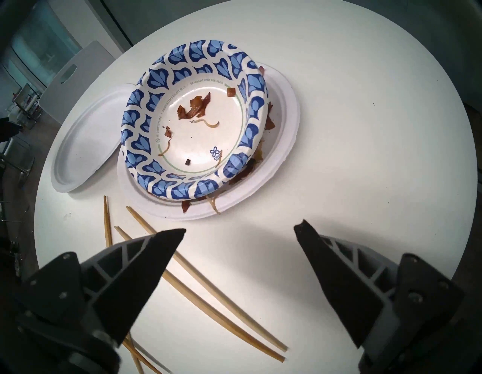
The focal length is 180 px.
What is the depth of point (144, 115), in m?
0.227
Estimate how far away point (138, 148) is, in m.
0.217
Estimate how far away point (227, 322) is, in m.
0.149
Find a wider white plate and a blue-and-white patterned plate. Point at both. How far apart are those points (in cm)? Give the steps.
Wider white plate: at (278, 139), depth: about 19.4 cm
Blue-and-white patterned plate: at (198, 68), depth: about 21.2 cm
Offset in the image plane: about 13.1 cm
Depth offset = 21.2 - 19.4 = 1.8 cm
Distance = sqrt(offset in the image plane^2 + depth offset^2) = sqrt(13.1^2 + 1.8^2) = 13.2 cm
